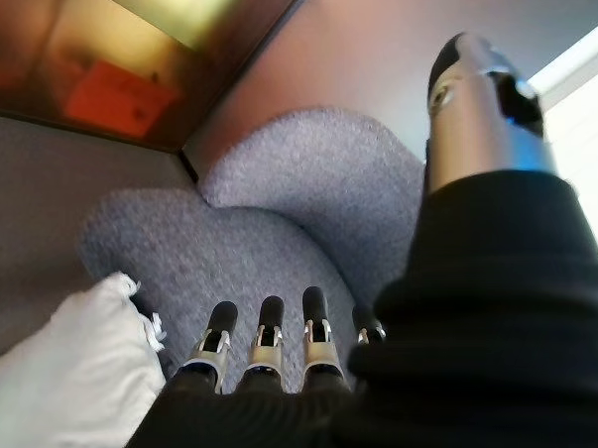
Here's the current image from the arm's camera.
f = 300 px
Operator: What distance separates the spot at [283, 85] from the cushion at [73, 385] (inches)? Return JSON.
Robot: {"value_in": 41.7}
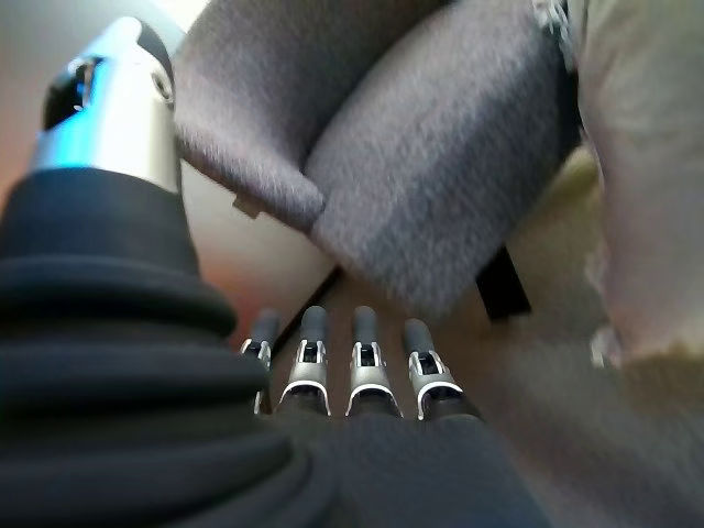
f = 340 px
Operator: What distance separates the sofa at [440, 165] from the cushion at [650, 165] (inches)? Return JSON.
Robot: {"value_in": 7.1}
